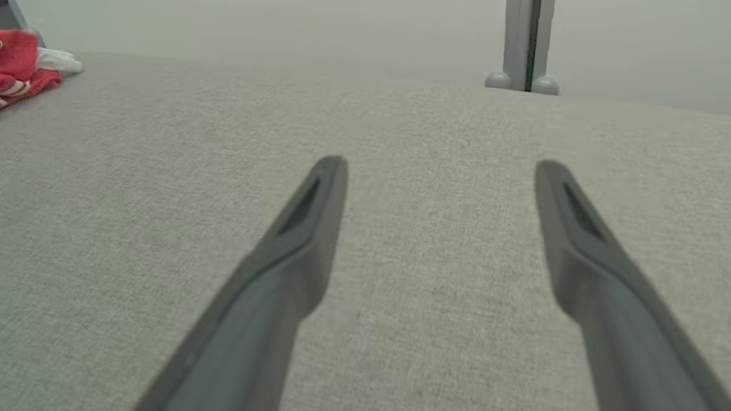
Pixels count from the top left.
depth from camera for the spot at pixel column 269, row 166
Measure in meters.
Estimated at 0.320 meters.
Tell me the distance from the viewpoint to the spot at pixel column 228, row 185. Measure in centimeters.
Around 31.0 centimeters.
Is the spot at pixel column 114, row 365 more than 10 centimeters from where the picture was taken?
Yes
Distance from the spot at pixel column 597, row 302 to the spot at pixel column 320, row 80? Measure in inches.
Just about 15.8 inches.
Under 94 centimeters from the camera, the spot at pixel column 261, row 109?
Yes
